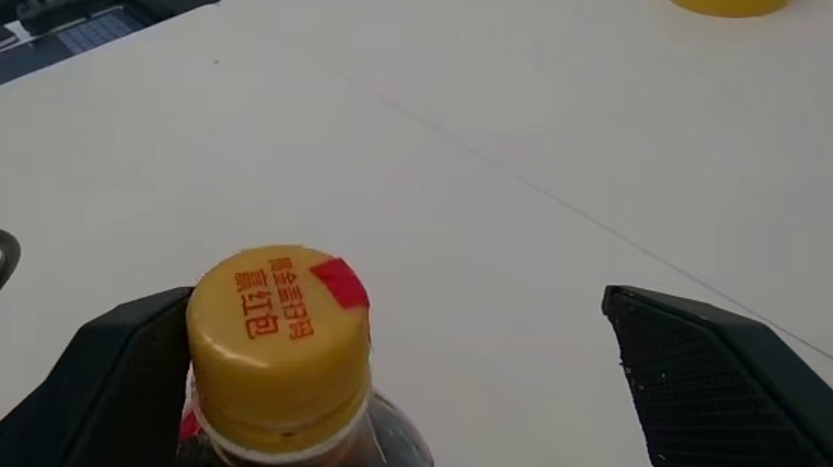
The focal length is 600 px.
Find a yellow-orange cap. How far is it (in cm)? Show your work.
Location: (278, 316)
Opposite edges: (275, 246), (283, 452)
Size in pixels = √((283 − 275)² + (452 − 246)²) = 206 px
True size ≈ 3.2 cm
Depth = focal length × true size ÷ size in pixels = 600 × 3.2 ÷ 206 = 9.3 cm
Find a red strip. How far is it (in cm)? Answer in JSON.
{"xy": [339, 278], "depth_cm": 9.4}
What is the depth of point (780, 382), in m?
0.065
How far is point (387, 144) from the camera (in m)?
0.390
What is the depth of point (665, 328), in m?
0.085
